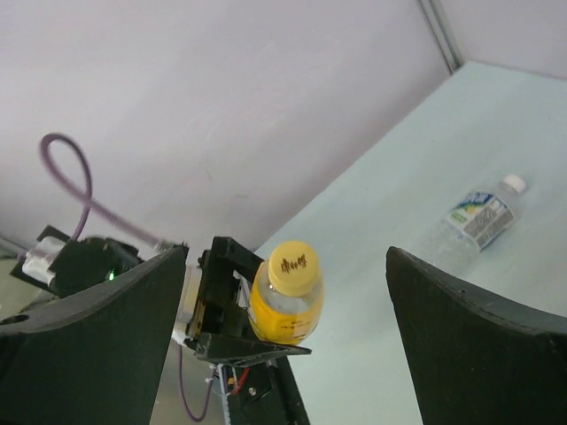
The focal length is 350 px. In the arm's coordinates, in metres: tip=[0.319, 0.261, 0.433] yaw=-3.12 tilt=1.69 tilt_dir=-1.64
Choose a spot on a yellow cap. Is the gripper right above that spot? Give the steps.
Yellow cap: at (294, 261)
Going straight down, the gripper lands: below the picture
Offset right in the picture ≈ -0.023 m
Offset up in the picture ≈ 0.034 m
Picture right, in the arm's axes = (cos(yaw), sin(yaw)) = (cos(-3.12), sin(-3.12)) = (-1.000, -0.022)
Picture up, in the arm's axes = (-sin(yaw), cos(yaw)) = (0.022, -1.000)
Move = offset right × picture right + offset up × picture up = -0.023 × (-1.000, -0.022) + 0.034 × (0.022, -1.000) = (0.024, -0.033) m
Goal = tip + move = (0.319, 0.261) + (0.024, -0.033) = (0.343, 0.228) m
Length of the move = √(0.024² + (-0.033)²) = 0.041 m
Lined up (within 0.02 m)? 0.041 ≥ 0.02, so no
